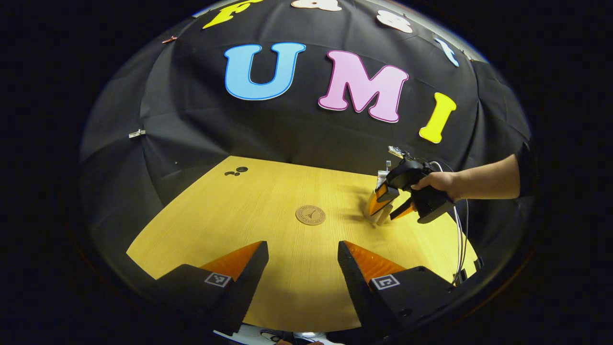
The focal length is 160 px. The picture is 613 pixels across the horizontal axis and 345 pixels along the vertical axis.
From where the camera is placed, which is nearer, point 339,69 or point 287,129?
point 339,69

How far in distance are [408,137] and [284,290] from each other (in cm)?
79.8

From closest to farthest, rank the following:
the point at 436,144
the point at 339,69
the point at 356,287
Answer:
the point at 356,287
the point at 339,69
the point at 436,144

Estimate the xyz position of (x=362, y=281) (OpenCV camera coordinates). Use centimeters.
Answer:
(3.8, 8.2, 7.6)

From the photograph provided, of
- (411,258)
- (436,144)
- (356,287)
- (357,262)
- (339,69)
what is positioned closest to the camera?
(356,287)

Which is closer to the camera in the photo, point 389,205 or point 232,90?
point 389,205

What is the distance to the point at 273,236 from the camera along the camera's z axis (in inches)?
13.39

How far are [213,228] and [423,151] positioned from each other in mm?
955

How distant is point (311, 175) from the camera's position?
666 millimetres

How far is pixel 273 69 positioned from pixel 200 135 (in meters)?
0.477

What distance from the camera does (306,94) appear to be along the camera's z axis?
517 mm

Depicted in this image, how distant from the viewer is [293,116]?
57.7 cm

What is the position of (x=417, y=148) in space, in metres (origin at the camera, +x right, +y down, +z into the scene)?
(0.562, -0.158, 0.625)

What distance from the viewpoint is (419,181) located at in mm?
239

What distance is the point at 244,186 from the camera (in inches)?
20.34

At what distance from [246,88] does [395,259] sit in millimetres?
800

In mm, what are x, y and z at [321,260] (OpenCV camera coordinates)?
(31, 212, 289)

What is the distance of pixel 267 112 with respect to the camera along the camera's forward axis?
0.565m

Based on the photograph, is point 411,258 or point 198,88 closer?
point 411,258

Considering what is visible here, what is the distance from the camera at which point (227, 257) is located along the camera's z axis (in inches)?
4.03

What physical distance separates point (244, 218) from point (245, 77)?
58.5cm

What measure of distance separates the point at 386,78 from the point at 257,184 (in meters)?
0.716

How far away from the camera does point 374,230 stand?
38.1 cm
